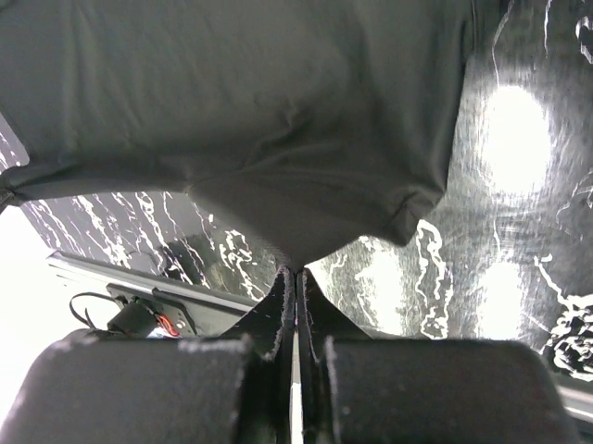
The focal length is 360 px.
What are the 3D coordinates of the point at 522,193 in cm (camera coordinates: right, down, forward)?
(14.3, -2.1, 23.2)

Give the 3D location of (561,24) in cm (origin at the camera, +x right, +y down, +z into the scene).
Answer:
(12.9, -10.0, 17.7)

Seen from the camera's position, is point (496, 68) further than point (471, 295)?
No

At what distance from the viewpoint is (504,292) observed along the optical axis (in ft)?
0.923

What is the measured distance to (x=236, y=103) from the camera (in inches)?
11.60

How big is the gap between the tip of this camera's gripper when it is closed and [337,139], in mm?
150

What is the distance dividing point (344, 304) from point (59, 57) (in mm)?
388

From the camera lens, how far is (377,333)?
0.382 m

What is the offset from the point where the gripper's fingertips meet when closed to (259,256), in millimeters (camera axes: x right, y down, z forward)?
(-43, 15, 254)

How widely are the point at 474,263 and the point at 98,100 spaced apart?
393 mm

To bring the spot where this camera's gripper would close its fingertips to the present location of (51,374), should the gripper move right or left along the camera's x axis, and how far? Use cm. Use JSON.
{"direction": "left", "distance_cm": 2.1}

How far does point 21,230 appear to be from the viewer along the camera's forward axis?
707 mm

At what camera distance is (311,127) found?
275 millimetres

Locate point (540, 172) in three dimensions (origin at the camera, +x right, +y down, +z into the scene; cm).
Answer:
(14.7, -3.3, 22.0)

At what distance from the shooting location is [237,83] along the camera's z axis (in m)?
0.283

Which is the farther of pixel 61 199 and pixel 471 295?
pixel 61 199

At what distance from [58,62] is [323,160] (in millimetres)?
307

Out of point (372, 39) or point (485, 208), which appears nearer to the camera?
point (372, 39)

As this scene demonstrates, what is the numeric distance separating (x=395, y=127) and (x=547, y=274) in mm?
152

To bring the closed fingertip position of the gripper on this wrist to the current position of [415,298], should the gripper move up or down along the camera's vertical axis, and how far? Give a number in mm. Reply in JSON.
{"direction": "down", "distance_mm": 46}

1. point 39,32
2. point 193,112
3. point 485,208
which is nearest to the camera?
point 485,208

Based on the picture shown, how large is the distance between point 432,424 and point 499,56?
22.2cm

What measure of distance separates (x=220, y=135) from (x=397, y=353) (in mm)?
314

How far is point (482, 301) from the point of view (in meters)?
0.296

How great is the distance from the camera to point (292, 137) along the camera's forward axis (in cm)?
28.8

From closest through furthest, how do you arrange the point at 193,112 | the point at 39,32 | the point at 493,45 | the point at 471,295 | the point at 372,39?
the point at 493,45 < the point at 372,39 < the point at 471,295 < the point at 193,112 < the point at 39,32

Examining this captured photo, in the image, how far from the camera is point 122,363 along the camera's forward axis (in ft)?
0.108
